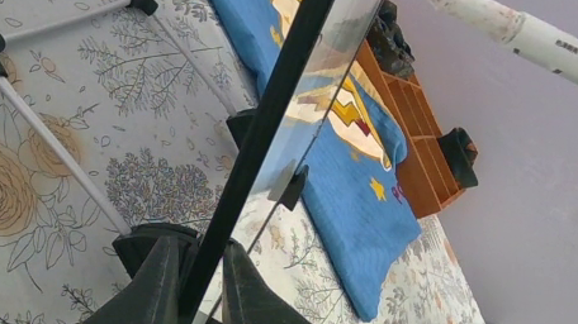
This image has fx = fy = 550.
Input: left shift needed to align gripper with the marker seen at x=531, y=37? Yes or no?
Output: no
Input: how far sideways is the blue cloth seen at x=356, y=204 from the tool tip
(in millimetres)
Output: Roughly 131 mm to the right for the blue cloth seen at x=356, y=204.
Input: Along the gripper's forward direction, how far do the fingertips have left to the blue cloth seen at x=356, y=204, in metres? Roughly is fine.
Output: 0.22 m in the pointing direction.
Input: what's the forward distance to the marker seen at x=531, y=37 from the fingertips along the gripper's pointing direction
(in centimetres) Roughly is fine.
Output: It's 4 cm.
